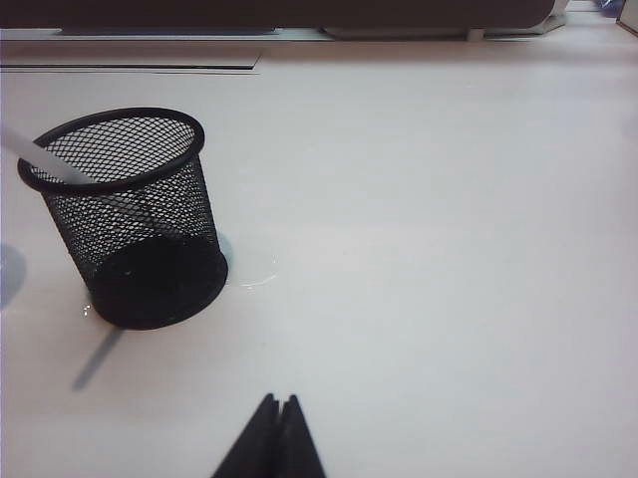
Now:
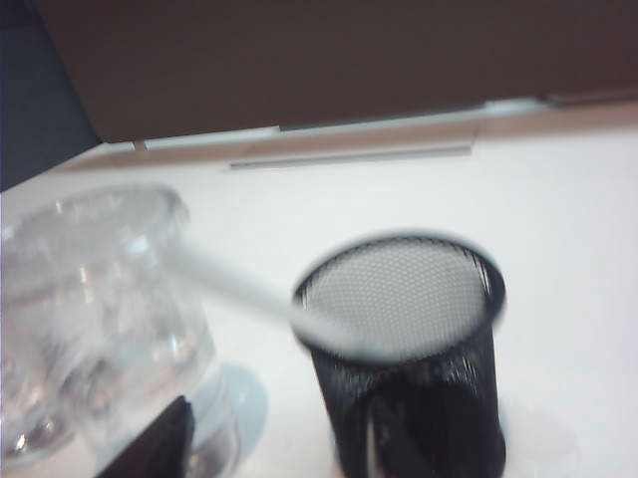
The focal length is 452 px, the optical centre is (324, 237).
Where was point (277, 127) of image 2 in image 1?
[59, 30]
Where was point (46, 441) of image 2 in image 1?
out of view
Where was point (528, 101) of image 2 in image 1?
[313, 31]
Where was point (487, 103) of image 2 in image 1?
[274, 27]
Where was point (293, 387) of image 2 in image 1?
[53, 254]
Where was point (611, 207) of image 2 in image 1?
[347, 117]
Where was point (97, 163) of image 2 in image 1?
out of view
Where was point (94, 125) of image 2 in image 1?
out of view
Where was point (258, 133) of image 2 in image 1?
[36, 35]
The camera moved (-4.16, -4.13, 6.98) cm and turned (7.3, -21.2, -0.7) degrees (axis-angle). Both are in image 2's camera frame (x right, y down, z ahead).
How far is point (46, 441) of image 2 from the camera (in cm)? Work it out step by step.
Match in image 1: out of view, so can't triangulate
Estimated depth ~ 27.7 cm
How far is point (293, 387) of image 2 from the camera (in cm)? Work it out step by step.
Match in image 1: (53, 254)
Lens distortion: small
Corrected for the turn = (53, 254) rotated by (-7.3, 21.2, 0.7) degrees = (244, 305)
Disparity in y = 305 - 387 = -82 px
Pixels from centre = 305 - 237 = 68 px
Depth = (focal length * move down - pixels from centre * move ahead) / disparity = (452 * (-4.13) - 68 * 6.98) / (-82) = (-1866.76 - 474.64) / (-82) = -2341.4 / (-82) = 28.6 cm
